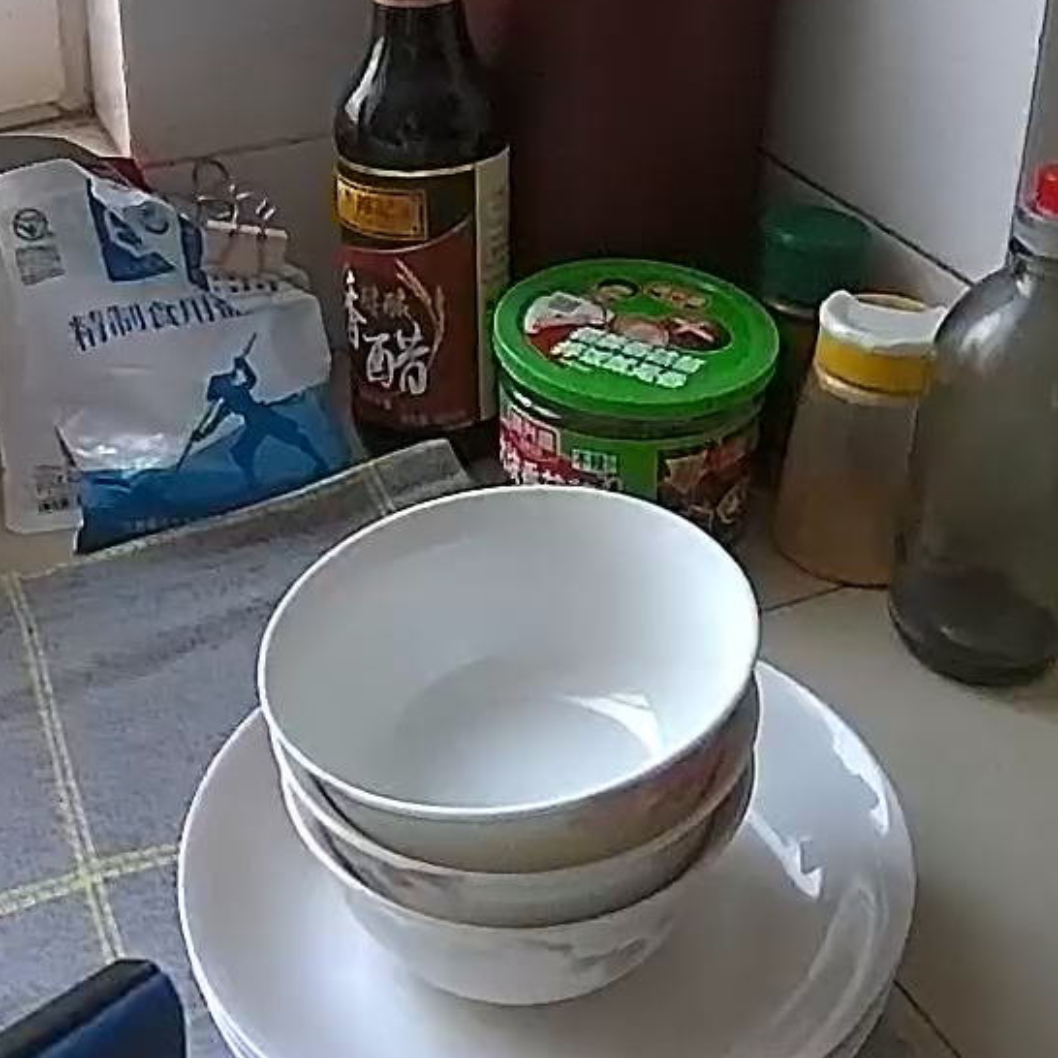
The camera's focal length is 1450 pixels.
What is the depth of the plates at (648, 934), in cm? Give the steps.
Actual span ≈ 17.4 cm
Endpoints: (195, 975), (911, 911)
Span in the image = √((911 − 195)² + (975 − 911)²) = 719 px
Depth = focal length × actual span / span in the image = 1450 × 17.4 / 719 = 35.1 cm
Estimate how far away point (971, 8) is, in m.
0.458
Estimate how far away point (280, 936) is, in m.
0.351
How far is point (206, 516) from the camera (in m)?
0.528
